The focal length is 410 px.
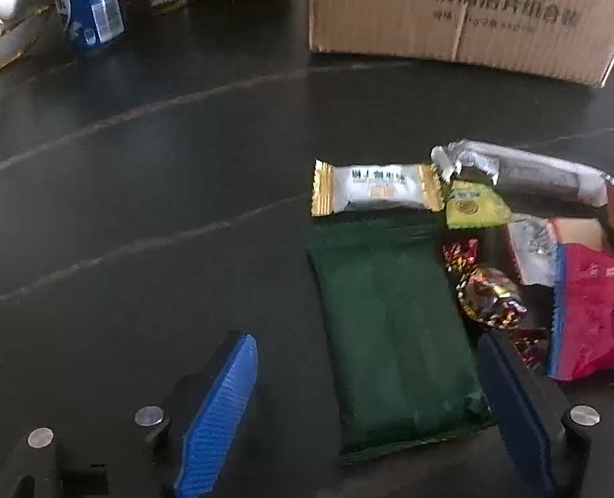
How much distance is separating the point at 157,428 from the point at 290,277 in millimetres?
92

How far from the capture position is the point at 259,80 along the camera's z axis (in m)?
0.245

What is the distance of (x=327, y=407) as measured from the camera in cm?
12.8

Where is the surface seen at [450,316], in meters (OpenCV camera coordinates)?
(0.050, 0.024, 0.135)

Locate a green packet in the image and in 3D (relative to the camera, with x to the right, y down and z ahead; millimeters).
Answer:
[393, 338], at (29, 31, 134)

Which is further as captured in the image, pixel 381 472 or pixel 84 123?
pixel 84 123

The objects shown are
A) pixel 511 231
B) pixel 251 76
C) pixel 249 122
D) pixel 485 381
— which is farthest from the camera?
pixel 251 76

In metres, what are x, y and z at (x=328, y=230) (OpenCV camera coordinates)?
(0.009, -0.008, 0.167)

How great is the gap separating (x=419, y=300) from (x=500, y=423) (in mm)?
59

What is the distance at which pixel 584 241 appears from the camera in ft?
0.486

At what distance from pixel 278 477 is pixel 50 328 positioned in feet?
0.371

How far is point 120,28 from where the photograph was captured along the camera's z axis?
29.6 centimetres

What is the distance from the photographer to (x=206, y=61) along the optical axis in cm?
26.7

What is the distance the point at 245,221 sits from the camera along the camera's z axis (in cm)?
17.7

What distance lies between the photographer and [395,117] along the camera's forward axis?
217 millimetres

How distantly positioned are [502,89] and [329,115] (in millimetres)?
124

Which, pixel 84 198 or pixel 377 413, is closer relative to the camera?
pixel 377 413

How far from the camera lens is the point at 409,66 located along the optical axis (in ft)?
0.820
